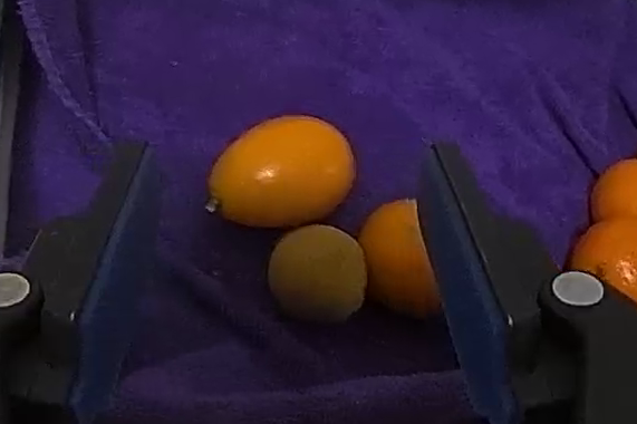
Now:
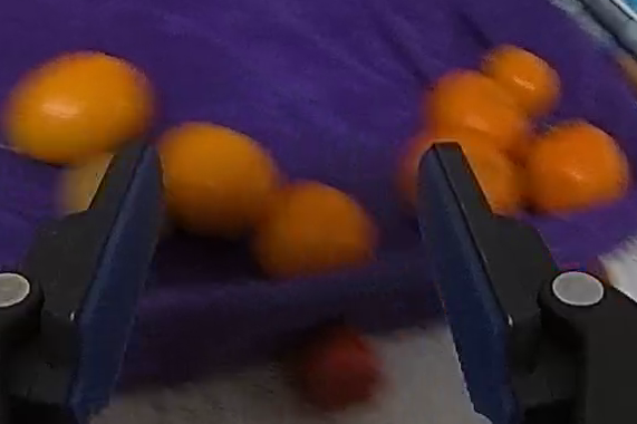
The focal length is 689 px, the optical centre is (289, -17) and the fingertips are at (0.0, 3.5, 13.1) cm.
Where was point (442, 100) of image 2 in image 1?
[610, 185]
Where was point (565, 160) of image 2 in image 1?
out of view
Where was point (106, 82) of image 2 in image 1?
[310, 143]
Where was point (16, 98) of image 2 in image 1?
[221, 154]
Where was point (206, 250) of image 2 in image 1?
[403, 328]
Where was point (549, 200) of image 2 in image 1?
out of view
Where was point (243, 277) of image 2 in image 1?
[439, 358]
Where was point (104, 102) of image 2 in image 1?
[307, 164]
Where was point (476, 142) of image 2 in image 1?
out of view
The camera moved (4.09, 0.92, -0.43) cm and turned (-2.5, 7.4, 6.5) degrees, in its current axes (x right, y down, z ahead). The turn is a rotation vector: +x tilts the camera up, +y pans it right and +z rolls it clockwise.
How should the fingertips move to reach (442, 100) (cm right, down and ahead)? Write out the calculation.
Same point in image 1: (610, 185)
Lens distortion: too large to triangulate
Estimated depth ≈ 26.1 cm
Right of the camera ≈ 5.9 cm
Down from the camera ≈ 4.6 cm
From the fingertips = (right, down, depth) - fingertips = (5.9, 4.6, 26.1) - (0.0, 3.5, 13.1) = (5.9, 1.1, 13.0) cm
Between the fingers? no
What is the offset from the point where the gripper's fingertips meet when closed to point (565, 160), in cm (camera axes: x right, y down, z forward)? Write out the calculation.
Same point in image 1: out of view, so can't triangulate
Estimated depth ≈ 23.9 cm
Right of the camera ≈ 10.4 cm
Down from the camera ≈ 6.7 cm
From the fingertips = (right, down, depth) - fingertips = (10.4, 6.7, 23.9) - (0.0, 3.5, 13.1) = (10.4, 3.2, 10.8) cm
Between the fingers? no
